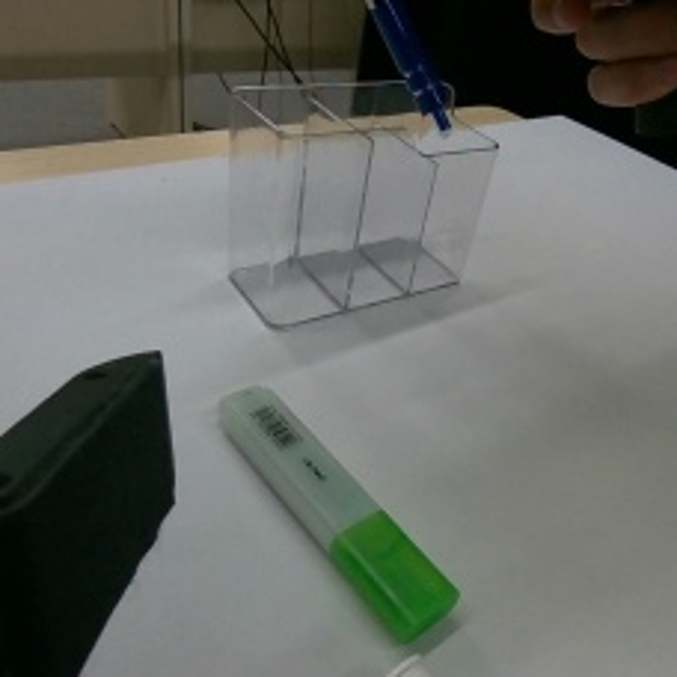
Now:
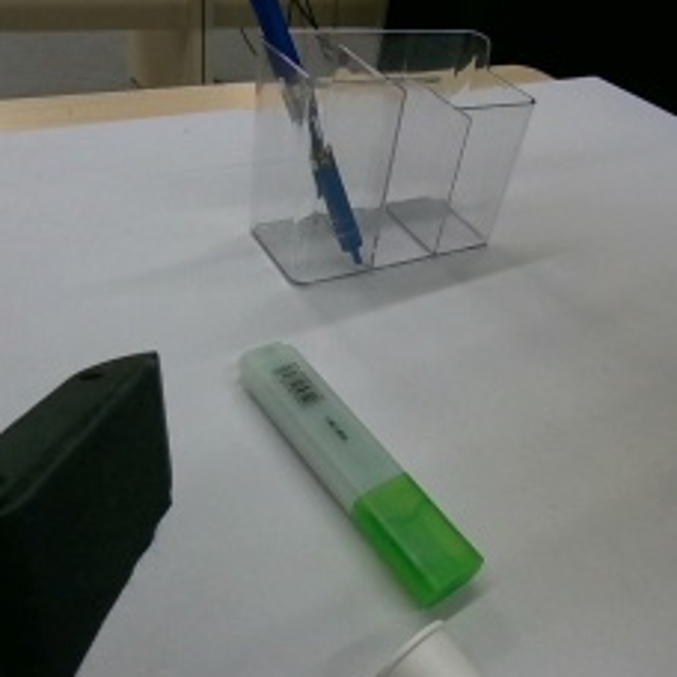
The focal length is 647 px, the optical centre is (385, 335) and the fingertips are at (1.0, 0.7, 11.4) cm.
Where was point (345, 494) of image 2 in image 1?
[323, 533]
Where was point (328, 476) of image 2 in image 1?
[306, 516]
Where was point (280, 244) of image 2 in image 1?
[257, 289]
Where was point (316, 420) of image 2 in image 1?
[293, 461]
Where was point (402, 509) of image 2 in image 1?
[379, 546]
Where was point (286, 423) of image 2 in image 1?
[265, 465]
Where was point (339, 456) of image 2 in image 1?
[317, 496]
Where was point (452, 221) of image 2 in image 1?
[425, 260]
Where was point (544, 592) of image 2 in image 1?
[521, 622]
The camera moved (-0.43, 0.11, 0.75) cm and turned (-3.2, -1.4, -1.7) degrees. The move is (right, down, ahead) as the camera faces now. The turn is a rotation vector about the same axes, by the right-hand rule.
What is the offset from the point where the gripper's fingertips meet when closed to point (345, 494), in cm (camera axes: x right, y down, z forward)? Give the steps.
Same point in image 1: (323, 533)
Lens distortion: small, but the parallax is too slight for a reliable depth
Depth by eye ≈ 21.6 cm
Right of the camera = (x - centre x) · depth / focal length = (345 - 385) · 21.6 / 647 = -1.3 cm
Down from the camera = (y - centre y) · depth / focal length = (494 - 335) · 21.6 / 647 = 5.3 cm
From the fingertips = (right, down, depth) - fingertips = (-1.3, 5.3, 21.6) - (1.0, 0.7, 11.4) = (-2.3, 4.6, 10.2) cm
If I closed now, would that point be between the fingertips? no
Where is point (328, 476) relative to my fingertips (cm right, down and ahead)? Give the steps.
Same point in image 1: (306, 516)
Lens distortion: small
Without the rotation = (306, 516) rotated by (3.2, 1.4, 1.7) degrees = (318, 475)
Parallax in x = 318 - 328 = -10 px
Pixels from centre = 318 - 385 = -67 px
Depth = (focal length · move right - pixels from centre · move ahead) / parallax = (647 · (-0.43) - (-67) · 0.75) / (-10) = (-278.21 - (-50.25)) / (-10) = -227.96 / (-10) = 22.8 cm
Right of the camera = (x - centre x) · depth / focal length = (328 - 385) · 22.8 / 647 = -2.0 cm
Down from the camera = (y - centre y) · depth / focal length = (476 - 335) · 22.8 / 647 = 5.0 cm
From the fingertips = (right, down, depth) - fingertips = (-2.0, 5.0, 22.8) - (1.0, 0.7, 11.4) = (-3.0, 4.3, 11.4) cm
If I closed now, would that point be between the fingertips? no
